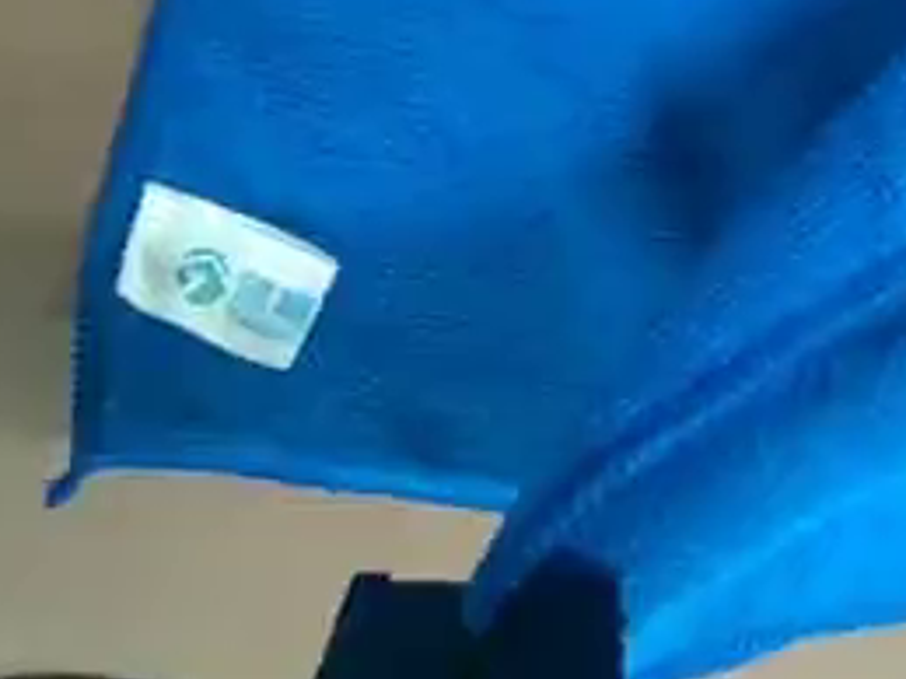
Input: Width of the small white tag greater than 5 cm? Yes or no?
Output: no
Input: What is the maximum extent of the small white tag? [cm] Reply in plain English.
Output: Approximately 3.4 cm.
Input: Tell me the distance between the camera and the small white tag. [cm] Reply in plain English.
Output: Maybe 22.9 cm.
